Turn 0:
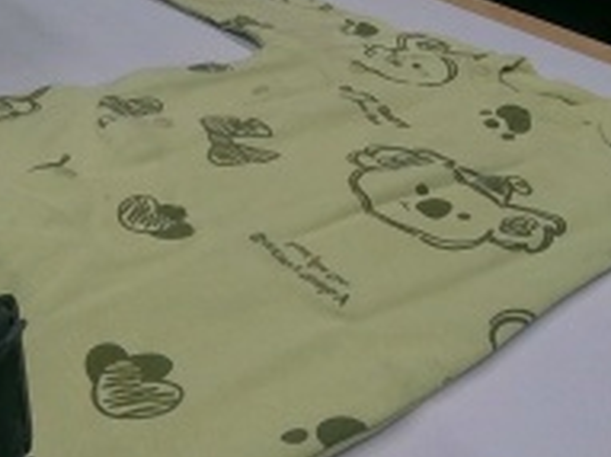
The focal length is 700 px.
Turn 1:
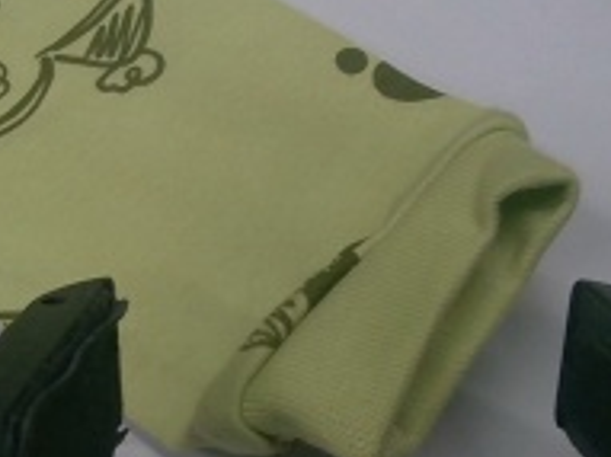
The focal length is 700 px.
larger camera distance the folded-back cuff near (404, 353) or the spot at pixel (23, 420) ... The folded-back cuff near (404, 353)
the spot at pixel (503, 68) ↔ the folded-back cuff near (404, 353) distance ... 8.2 centimetres
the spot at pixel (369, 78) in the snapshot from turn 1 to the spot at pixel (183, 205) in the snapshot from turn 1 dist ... 4.9 centimetres
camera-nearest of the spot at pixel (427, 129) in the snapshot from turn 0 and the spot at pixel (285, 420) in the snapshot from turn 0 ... The spot at pixel (285, 420) in the snapshot from turn 0
